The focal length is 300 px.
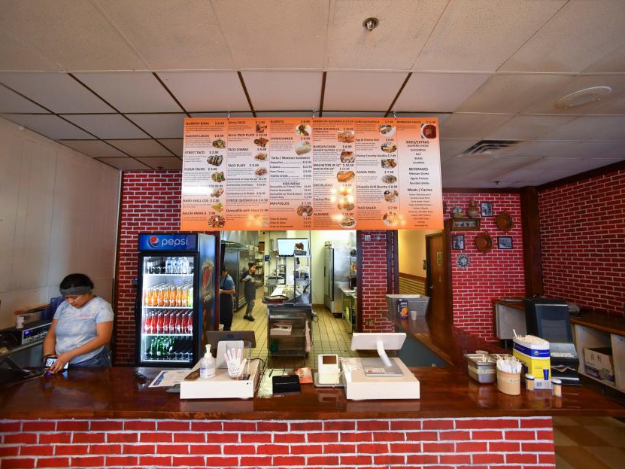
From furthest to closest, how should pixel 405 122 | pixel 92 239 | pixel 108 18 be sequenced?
1. pixel 92 239
2. pixel 405 122
3. pixel 108 18

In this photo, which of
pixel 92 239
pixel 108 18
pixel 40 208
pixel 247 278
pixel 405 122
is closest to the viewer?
pixel 108 18

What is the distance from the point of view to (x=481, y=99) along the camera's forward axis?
2810 mm

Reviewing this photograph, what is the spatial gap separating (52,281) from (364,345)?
13.2 ft

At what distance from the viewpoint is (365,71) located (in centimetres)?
235

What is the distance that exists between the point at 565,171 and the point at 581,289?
6.73 ft

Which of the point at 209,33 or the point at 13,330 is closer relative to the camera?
the point at 209,33

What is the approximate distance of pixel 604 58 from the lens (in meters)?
2.23

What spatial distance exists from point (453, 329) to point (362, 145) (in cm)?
270

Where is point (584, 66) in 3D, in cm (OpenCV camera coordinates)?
(203, -125, 232)

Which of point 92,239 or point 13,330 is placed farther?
point 92,239

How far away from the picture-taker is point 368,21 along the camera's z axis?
1869mm

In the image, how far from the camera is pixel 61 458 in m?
1.84

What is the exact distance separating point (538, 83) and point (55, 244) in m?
5.53

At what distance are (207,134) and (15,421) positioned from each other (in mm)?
2547

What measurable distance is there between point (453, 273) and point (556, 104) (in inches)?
156

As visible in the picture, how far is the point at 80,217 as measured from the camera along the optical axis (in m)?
4.26

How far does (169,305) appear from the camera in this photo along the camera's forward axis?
4.00 metres

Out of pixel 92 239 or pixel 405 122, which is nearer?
pixel 405 122

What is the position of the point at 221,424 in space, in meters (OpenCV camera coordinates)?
(-0.57, 1.17, 1.85)

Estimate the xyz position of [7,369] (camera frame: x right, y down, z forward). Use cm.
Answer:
(-219, 96, 211)

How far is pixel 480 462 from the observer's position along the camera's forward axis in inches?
75.6

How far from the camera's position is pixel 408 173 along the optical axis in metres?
2.96
